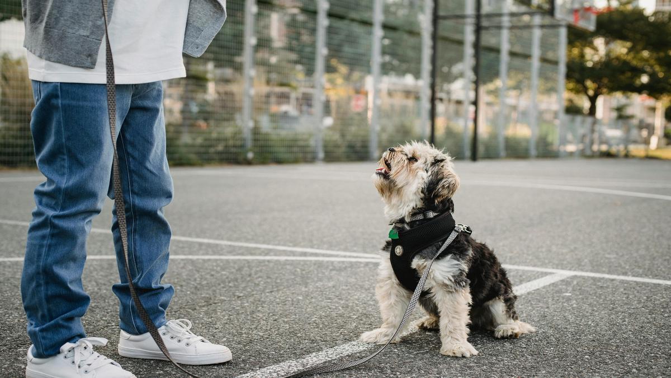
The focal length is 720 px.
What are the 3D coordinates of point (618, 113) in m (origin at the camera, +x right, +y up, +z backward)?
(15.69, 4.16, -40.19)

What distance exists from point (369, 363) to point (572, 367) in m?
0.87

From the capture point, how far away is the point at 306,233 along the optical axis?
6.80 m

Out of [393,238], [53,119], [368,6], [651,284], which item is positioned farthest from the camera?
[368,6]

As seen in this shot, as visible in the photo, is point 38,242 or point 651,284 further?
point 651,284

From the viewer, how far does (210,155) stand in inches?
653

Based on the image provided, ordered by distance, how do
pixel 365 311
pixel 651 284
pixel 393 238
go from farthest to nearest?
1. pixel 651 284
2. pixel 365 311
3. pixel 393 238

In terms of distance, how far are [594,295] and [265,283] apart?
2035mm

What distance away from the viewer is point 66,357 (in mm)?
2637

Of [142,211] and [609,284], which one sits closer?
[142,211]

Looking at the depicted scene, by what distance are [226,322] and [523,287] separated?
199 centimetres

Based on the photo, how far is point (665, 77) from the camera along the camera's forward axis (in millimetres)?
36688

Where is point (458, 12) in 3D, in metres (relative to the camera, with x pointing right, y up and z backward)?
(4.12, 5.92, -24.33)

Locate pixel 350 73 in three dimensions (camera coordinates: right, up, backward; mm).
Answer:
(405, 3162, -19781)

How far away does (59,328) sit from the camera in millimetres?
2623

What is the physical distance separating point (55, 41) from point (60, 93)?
19cm

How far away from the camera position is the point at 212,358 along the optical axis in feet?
9.79

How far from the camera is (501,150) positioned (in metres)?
26.5

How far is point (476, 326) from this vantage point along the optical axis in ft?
12.1

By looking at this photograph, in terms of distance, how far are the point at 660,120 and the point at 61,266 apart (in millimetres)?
84509

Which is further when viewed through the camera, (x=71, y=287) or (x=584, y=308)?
(x=584, y=308)

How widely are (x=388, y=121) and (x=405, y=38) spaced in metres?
2.64

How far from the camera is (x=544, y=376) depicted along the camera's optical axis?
298 cm
